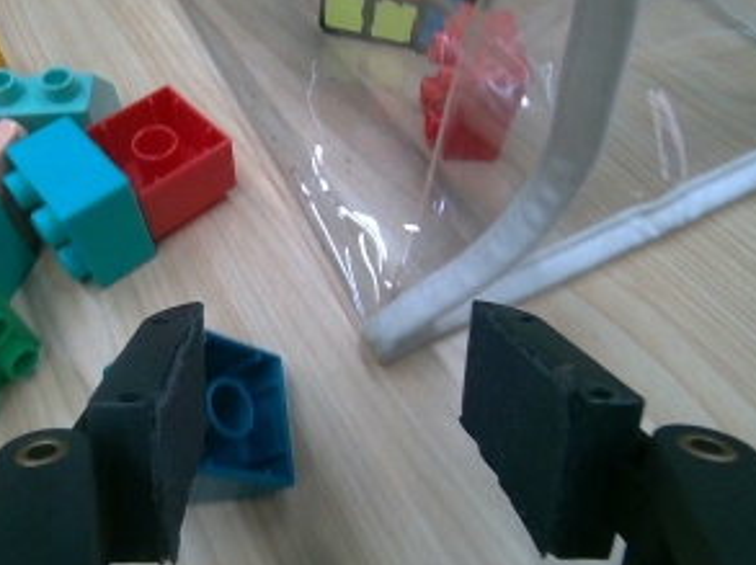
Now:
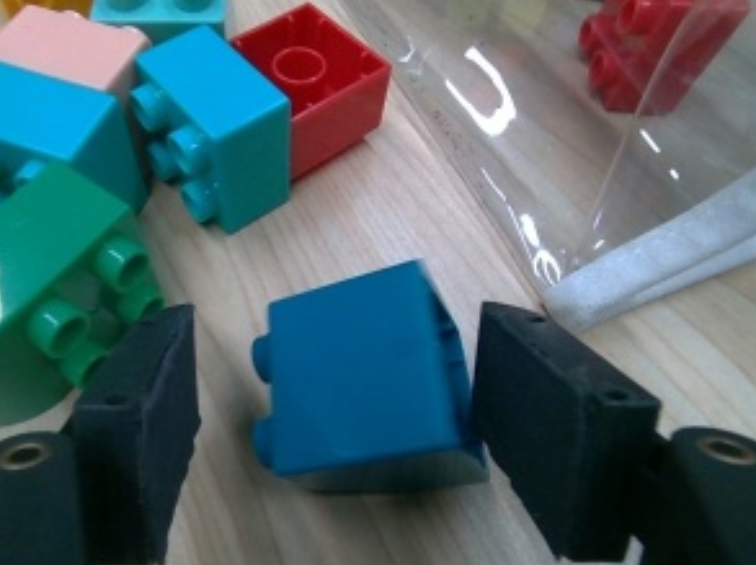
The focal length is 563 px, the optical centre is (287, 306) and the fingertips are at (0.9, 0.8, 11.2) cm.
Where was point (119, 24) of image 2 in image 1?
out of view
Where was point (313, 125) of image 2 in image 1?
[164, 194]
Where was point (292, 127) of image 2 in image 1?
[140, 200]
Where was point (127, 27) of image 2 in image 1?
[4, 120]
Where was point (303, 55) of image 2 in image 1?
[158, 133]
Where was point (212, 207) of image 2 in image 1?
[82, 268]
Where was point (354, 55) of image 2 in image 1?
[201, 131]
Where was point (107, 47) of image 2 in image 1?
out of view
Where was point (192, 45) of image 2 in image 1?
[51, 137]
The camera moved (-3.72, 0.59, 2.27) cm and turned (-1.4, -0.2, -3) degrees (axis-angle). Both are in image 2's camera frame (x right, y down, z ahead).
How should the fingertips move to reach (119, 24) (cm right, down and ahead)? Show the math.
Same point in image 1: out of view, so can't triangulate
Depth ≈ 13.0 cm
Right of the camera = (x - centre x) · depth / focal length = (119 - 287) · 13.0 / 563 = -3.9 cm
Down from the camera = (y - centre y) · depth / focal length = (24 - 306) · 13.0 / 563 = -6.5 cm
Offset = (right, down, depth) - fingertips = (-3.9, -6.5, 13.0) - (0.9, 0.8, 11.2) = (-4.8, -7.3, 1.8) cm
Between the fingers? no
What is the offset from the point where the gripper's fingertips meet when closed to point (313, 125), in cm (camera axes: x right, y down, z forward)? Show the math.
Same point in image 1: (164, 194)
Lens distortion: small
With the camera's turn undone = (164, 194) rotated by (1.4, 0.2, 3) degrees = (172, 173)
Shift in x = 172 - 313 = -141 px
Pixels from centre = 172 - 287 = -115 px
Depth = (focal length · move right - pixels from centre · move ahead) / shift = (563 · (-3.72) - (-115) · 2.27) / (-141) = (-2094.36 - (-261.05)) / (-141) = -1833.31 / (-141) = 13.0 cm
Right of the camera = (x - centre x) · depth / focal length = (313 - 287) · 13.0 / 563 = 0.6 cm
Down from the camera = (y - centre y) · depth / focal length = (125 - 306) · 13.0 / 563 = -4.2 cm
Offset = (right, down, depth) - fingertips = (0.6, -4.2, 13.0) - (0.9, 0.8, 11.2) = (-0.3, -5.0, 1.8) cm
Between the fingers? no
